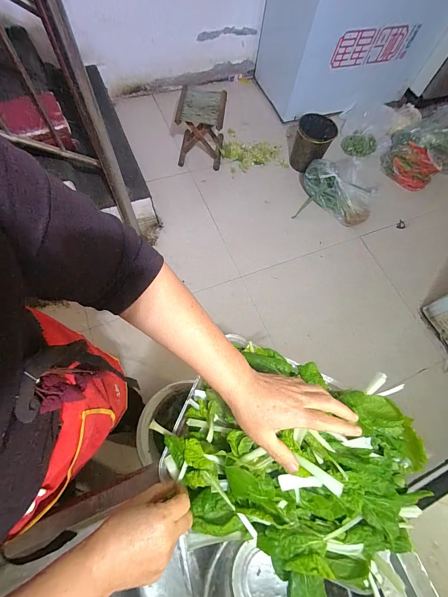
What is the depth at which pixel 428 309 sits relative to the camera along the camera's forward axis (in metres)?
1.35

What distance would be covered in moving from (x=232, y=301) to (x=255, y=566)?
1009 millimetres

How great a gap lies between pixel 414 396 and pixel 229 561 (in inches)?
45.96

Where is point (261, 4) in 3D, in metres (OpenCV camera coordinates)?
(0.226, -1.788, 1.645)

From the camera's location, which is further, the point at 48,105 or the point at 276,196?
the point at 276,196

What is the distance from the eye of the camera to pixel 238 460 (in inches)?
13.36

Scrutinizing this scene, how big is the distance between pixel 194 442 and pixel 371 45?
2.26 m

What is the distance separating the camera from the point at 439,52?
5.597 feet

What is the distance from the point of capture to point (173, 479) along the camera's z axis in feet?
1.27

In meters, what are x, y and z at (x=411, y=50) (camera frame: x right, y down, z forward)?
(1.162, -1.540, 1.681)

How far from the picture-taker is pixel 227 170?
1667 mm

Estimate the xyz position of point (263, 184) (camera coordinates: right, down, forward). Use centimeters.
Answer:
(24.2, -69.3, 164.9)

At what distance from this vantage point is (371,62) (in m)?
1.68

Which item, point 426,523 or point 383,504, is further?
point 426,523

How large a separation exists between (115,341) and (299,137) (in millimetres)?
1484

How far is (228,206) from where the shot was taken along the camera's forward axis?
1.62m

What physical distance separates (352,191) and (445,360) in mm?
990

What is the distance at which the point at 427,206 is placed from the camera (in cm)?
168.1

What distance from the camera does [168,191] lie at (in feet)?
5.46

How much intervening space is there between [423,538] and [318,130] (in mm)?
1958

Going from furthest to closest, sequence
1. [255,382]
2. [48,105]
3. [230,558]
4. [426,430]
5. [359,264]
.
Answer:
[359,264]
[426,430]
[48,105]
[230,558]
[255,382]

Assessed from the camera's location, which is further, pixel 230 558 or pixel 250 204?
pixel 250 204

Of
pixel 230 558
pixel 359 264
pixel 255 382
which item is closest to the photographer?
pixel 255 382
